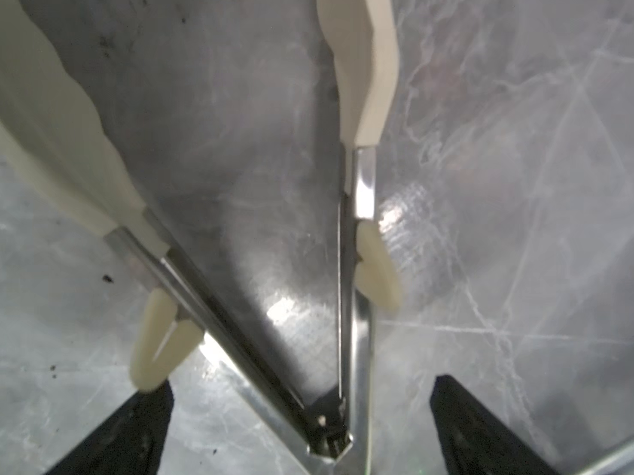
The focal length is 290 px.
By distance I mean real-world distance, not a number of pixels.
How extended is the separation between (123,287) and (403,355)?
0.11m

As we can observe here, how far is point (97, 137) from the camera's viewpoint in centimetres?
8.2

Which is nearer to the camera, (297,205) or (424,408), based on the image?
(297,205)

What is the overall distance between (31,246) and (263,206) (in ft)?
0.27

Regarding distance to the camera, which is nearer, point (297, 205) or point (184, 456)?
point (297, 205)

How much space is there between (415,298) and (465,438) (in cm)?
4.7

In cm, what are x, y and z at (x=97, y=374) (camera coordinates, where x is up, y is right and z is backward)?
(-5.2, -8.9, -11.4)

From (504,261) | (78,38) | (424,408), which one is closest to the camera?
(78,38)

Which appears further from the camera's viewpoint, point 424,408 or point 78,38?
point 424,408

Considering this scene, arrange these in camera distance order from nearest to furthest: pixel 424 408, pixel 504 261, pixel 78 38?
pixel 78 38 → pixel 504 261 → pixel 424 408

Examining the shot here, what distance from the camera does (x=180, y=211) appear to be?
0.314ft

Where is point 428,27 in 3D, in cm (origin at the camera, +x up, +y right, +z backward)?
(5.9, 3.3, -8.6)

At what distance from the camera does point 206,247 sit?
0.10 meters

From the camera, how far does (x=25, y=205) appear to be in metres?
0.09

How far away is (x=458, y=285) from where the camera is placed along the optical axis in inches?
4.63

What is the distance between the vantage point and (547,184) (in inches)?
4.23

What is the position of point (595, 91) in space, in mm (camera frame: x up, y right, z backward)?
(45, 91, -98)

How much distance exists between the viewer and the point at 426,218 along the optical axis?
107mm

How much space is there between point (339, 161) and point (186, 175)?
0.167 ft

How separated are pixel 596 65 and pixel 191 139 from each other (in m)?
0.13

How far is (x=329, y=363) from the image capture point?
0.12 meters

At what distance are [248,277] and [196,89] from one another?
0.06 m

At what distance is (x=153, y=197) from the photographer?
93 mm
